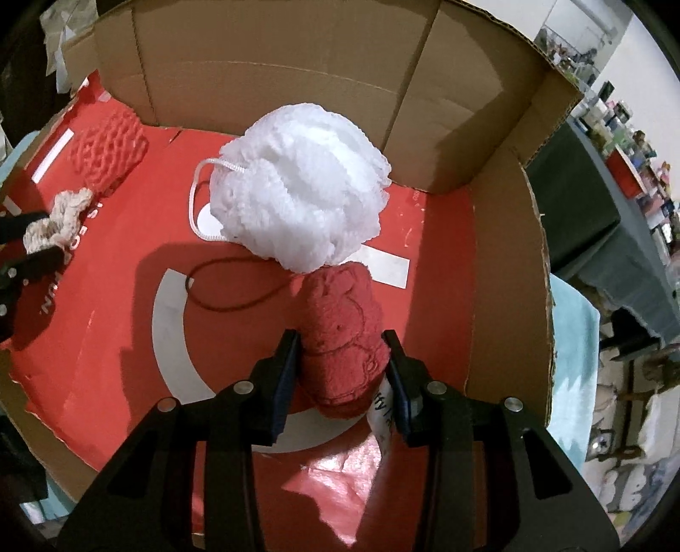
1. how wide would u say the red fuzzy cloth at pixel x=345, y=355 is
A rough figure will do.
Roughly 32 mm.
